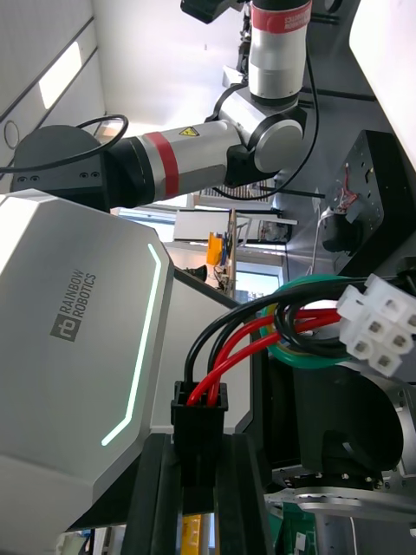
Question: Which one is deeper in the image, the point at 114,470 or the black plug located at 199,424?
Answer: point at 114,470

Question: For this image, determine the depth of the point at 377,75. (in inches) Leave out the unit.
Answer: 26.8

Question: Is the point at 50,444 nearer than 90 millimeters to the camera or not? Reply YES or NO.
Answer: NO.

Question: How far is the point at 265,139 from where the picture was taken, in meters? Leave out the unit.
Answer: 0.437

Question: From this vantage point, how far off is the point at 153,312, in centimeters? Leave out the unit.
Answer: 27.0

